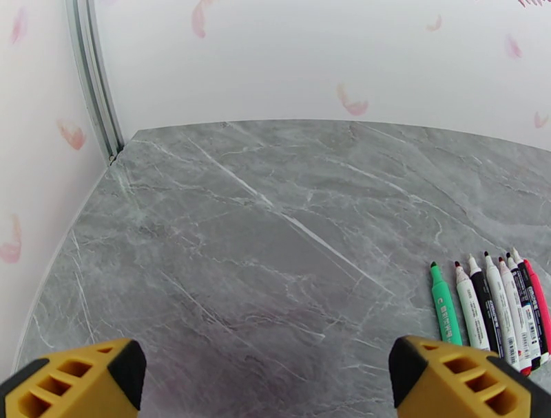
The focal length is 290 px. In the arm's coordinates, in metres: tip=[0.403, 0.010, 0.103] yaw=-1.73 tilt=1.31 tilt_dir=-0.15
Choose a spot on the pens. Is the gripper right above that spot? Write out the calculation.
Pens: pixel (492, 309)
Going straight down, the gripper lands at: (276, 404)
Offset right in the image ~ 0.181 m
Offset up in the image ~ 0.040 m
Image right, in the arm's axes = (cos(yaw), sin(yaw)) = (cos(-1.73), sin(-1.73)) = (-0.159, -0.987)
Image up, in the arm's axes = (-sin(yaw), cos(yaw)) = (0.987, -0.159)
Move = offset right * image right + offset up * image up = 0.181 * (-0.159, -0.987) + 0.040 * (0.987, -0.159) = (0.011, -0.185) m
Target = tip + move = (0.403, 0.010) + (0.011, -0.185) = (0.414, -0.175) m
Distance to move = sqrt(0.011**2 + (-0.185)**2) = 0.185 m
Lined up (within 0.02 m)? 0.185 >= 0.02, so no
